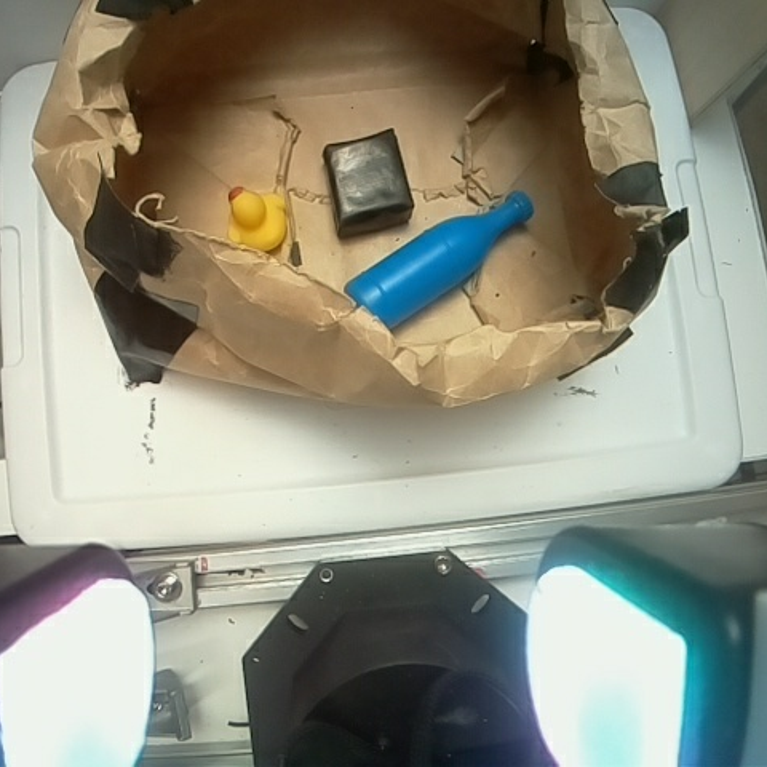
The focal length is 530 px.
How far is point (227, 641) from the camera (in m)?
0.285
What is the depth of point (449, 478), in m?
0.290
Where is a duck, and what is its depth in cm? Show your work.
Location: (258, 227)
Edge pixels: (230, 218), (286, 218)
Apparent size = 286 - 230 = 56 px
Real size ≈ 3.0 cm
Depth = focal length · real size / apparent size = 530 · 3.0 / 56 = 28.4 cm
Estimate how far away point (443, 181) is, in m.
0.304
